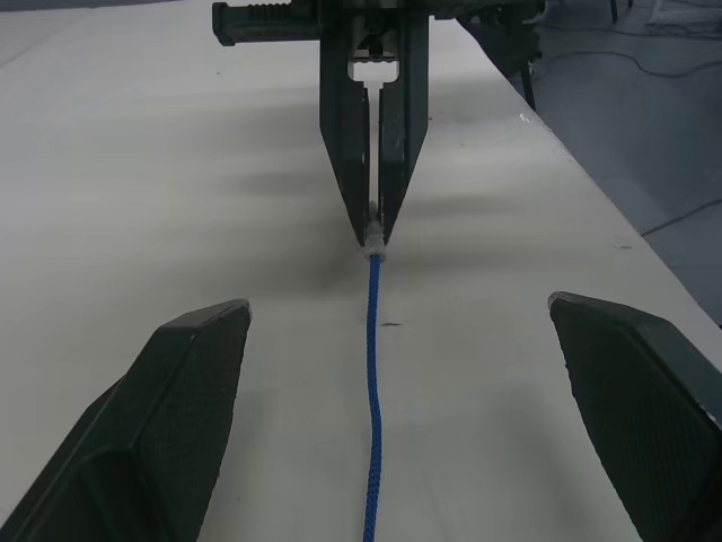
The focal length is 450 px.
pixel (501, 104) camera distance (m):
0.264
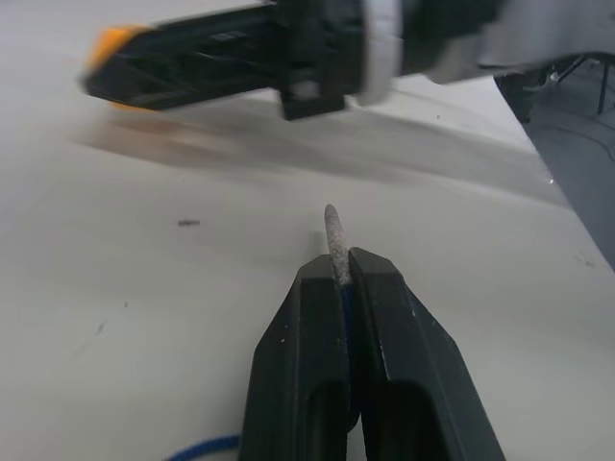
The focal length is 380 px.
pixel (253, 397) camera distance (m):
0.061
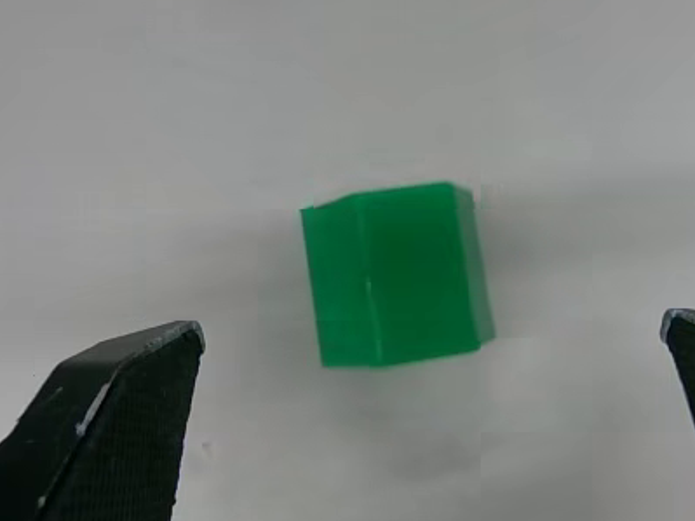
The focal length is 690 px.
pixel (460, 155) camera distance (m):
0.145
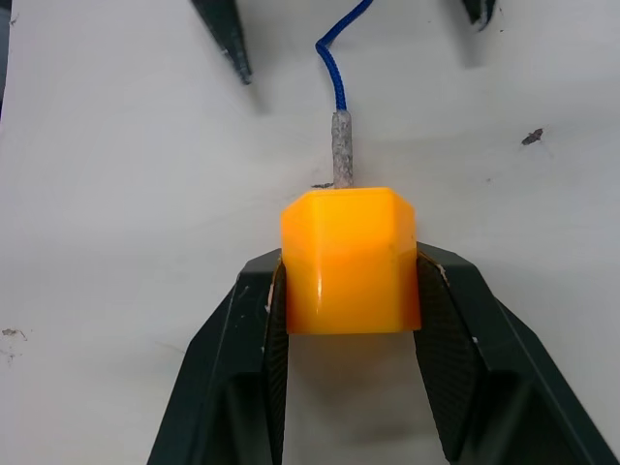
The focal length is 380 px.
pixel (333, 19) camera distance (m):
0.120
